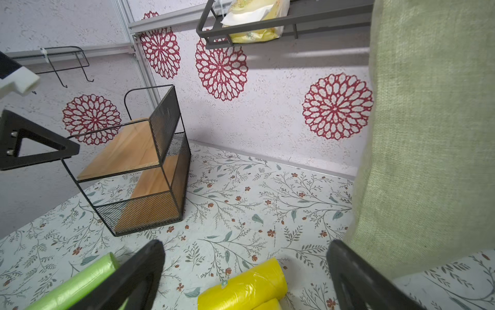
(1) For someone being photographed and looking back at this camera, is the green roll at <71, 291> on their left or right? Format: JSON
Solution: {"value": "right"}
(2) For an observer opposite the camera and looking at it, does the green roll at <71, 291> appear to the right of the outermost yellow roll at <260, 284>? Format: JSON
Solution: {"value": "yes"}
